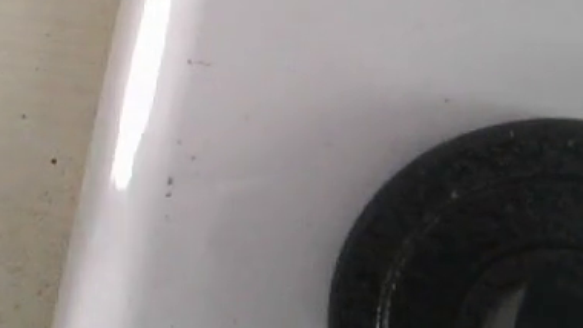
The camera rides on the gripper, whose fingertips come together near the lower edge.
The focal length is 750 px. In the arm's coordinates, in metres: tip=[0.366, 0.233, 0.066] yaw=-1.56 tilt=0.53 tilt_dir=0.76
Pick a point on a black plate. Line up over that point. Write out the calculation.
Black plate: at (442, 284)
Going straight down, the gripper lands at: (299, 254)
Error right in the picture: about 0.033 m
Error up in the picture: about -0.002 m
Picture right, in the arm's axes = (cos(yaw), sin(yaw)) = (cos(-1.56), sin(-1.56)) = (0.011, -1.000)
Picture up, in the arm's axes = (-sin(yaw), cos(yaw)) = (1.000, 0.011)
Move = error right * picture right + error up * picture up = 0.033 * (0.011, -1.000) + (-0.002) * (1.000, 0.011) = (-0.002, -0.033) m
New position = tip + move = (0.366, 0.233) + (-0.002, -0.033) = (0.364, 0.200) m
Distance to move = sqrt((-0.002)^2 + (-0.033)^2) = 0.033 m
Lined up to begin with (within 0.02 m)? 0.033 >= 0.02, so no
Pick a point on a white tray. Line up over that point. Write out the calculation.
White tray: at (227, 85)
Going straight down, the gripper lands at: (299, 254)
Error right in the picture: about -0.020 m
Error up in the picture: about 0.040 m
Picture right, in the arm's axes = (cos(yaw), sin(yaw)) = (cos(-1.56), sin(-1.56)) = (0.011, -1.000)
Picture up, in the arm's axes = (-sin(yaw), cos(yaw)) = (1.000, 0.011)
Move = error right * picture right + error up * picture up = -0.020 * (0.011, -1.000) + 0.040 * (1.000, 0.011) = (0.040, 0.020) m
New position = tip + move = (0.366, 0.233) + (0.040, 0.020) = (0.406, 0.253) m
Distance to move = sqrt(0.040^2 + 0.020^2) = 0.045 m
Lined up to begin with (within 0.02 m)? 0.045 >= 0.02, so no
